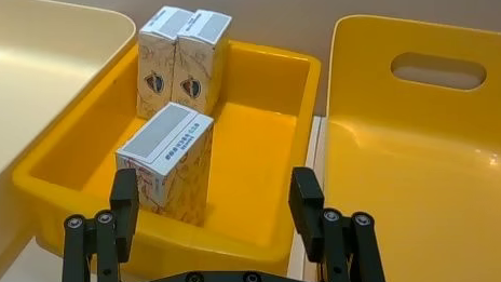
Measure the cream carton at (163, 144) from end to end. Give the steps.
True size ~ 7.0 cm
Edge pixels: (157, 212), (168, 104)
Size in the image = sqrt((168 - 157)**2 + (212 - 104)**2) = 109 px
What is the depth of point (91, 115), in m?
0.34
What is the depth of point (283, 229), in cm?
24.3
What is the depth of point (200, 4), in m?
0.43
